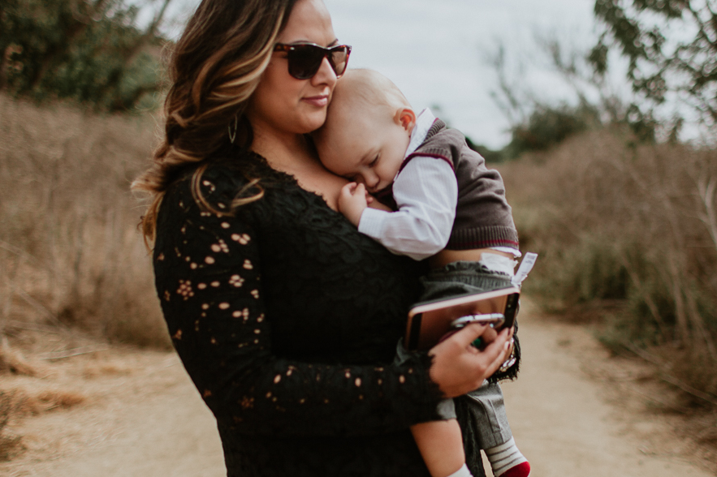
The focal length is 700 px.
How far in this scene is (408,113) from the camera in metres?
1.78

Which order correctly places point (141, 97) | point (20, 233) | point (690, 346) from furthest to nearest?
1. point (141, 97)
2. point (20, 233)
3. point (690, 346)

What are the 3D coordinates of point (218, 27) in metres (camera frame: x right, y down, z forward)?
(-0.27, -0.41, 1.42)

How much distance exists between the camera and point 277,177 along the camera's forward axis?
144 centimetres

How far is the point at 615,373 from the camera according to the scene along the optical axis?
19.7 feet

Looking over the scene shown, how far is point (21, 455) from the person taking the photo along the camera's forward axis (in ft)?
14.6

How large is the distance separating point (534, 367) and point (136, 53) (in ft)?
43.1

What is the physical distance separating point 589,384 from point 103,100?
13.6 meters

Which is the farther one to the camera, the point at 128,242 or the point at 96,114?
the point at 96,114

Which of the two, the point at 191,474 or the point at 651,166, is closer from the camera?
the point at 191,474

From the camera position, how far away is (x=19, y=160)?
7583 mm

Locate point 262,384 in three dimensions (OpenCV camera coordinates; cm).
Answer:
(-16, 26, 124)

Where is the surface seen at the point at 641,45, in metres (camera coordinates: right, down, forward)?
(3.17, -2.16, 7.53)

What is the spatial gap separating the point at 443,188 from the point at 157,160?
62 centimetres

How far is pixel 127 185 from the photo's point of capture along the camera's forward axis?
836cm

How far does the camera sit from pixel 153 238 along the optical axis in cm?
158

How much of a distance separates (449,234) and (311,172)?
339 mm

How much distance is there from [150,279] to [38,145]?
2097 millimetres

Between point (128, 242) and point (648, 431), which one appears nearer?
point (648, 431)

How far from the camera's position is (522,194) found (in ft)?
51.7

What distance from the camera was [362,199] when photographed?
5.05 feet

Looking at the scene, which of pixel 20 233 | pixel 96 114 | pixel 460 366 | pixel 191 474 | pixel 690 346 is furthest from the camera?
pixel 96 114

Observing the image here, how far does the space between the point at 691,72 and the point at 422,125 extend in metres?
6.43
